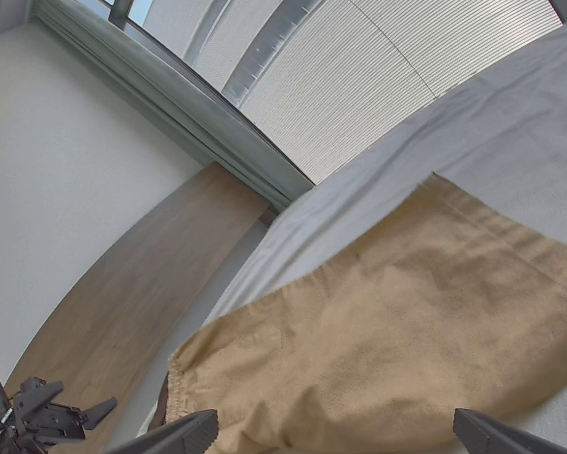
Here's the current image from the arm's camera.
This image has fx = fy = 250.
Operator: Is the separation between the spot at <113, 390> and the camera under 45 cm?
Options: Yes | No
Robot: No
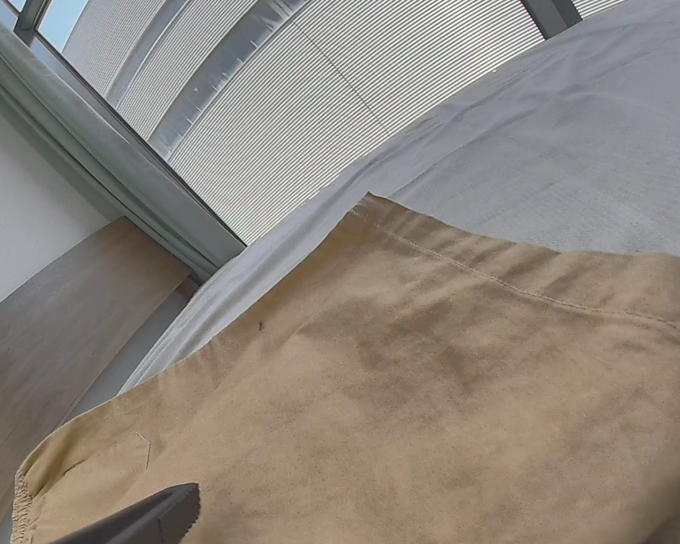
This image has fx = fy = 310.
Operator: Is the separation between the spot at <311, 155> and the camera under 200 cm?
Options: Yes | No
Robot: Yes
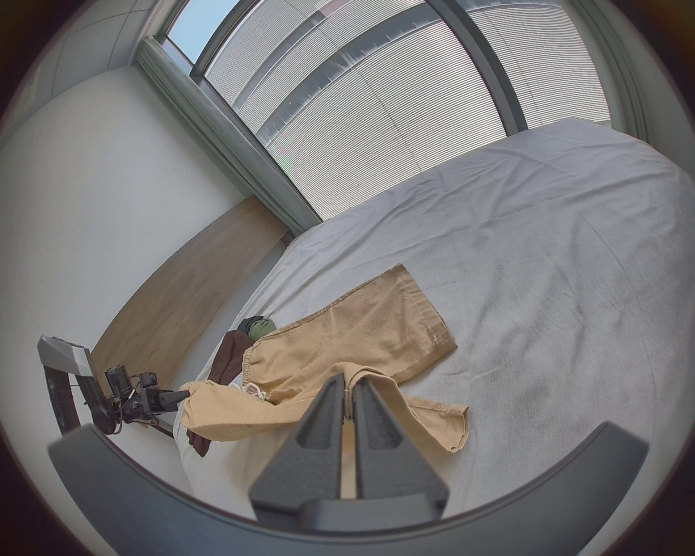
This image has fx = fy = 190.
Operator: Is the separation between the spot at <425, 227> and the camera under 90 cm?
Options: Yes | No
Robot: Yes
